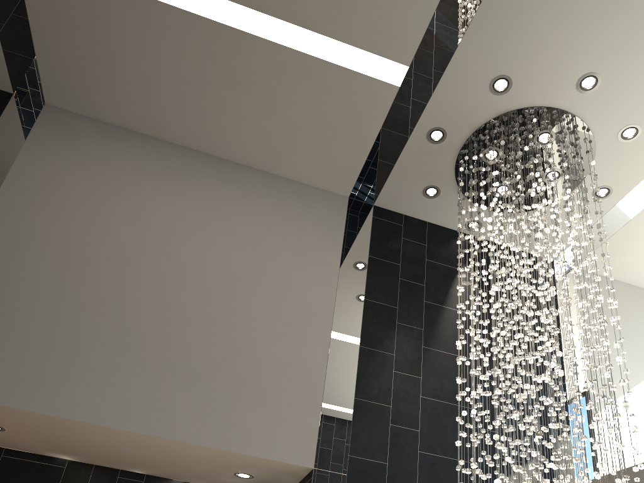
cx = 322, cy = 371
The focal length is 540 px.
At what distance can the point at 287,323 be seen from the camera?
5141mm

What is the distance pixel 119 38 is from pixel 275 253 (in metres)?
2.26

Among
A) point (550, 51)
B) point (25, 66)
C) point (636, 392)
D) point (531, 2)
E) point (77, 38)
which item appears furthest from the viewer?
point (636, 392)

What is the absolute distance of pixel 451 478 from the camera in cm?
495

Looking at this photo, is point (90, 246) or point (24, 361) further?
point (90, 246)

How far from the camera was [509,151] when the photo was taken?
5.02m

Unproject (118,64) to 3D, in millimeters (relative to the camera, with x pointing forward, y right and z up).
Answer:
(4943, -1855, 2801)

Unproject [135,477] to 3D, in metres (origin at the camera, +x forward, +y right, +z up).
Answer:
(5.42, -1.87, -1.05)

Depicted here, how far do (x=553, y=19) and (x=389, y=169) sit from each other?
6.28 ft

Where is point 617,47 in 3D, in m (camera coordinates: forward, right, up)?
(4.30, 2.35, 2.57)

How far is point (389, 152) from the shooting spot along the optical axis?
545 centimetres

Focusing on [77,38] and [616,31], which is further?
[77,38]

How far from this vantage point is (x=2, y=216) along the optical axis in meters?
4.78

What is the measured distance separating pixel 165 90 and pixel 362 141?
1.93 m

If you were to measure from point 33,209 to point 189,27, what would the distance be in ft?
6.88

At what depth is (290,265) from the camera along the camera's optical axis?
214 inches

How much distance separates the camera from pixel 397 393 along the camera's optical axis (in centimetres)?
516

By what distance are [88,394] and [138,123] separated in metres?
2.93

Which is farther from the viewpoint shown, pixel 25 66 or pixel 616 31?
pixel 25 66

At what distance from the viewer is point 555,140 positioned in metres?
5.10

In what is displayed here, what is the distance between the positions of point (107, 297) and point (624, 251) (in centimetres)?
565

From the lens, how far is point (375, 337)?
5362 mm

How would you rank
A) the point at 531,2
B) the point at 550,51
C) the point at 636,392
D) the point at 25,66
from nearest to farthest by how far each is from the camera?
1. the point at 531,2
2. the point at 550,51
3. the point at 25,66
4. the point at 636,392
